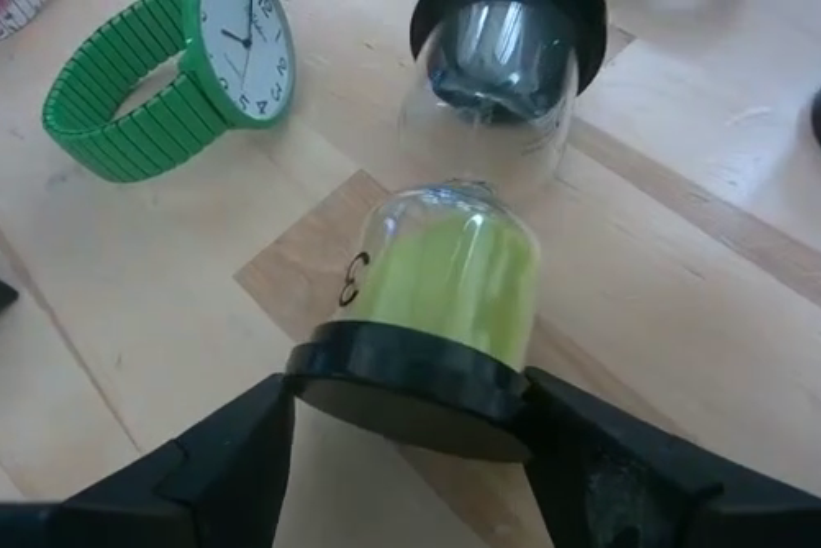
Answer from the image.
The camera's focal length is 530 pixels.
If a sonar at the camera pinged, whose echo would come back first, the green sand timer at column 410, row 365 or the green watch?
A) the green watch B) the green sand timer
B)
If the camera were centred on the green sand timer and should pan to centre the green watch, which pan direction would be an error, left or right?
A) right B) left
A)
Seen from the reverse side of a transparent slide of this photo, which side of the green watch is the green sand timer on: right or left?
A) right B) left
B)
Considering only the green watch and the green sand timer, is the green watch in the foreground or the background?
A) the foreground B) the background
B)
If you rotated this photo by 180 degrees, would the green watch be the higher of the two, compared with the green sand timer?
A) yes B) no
B)
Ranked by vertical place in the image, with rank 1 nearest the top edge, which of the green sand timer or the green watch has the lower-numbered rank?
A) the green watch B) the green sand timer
A)
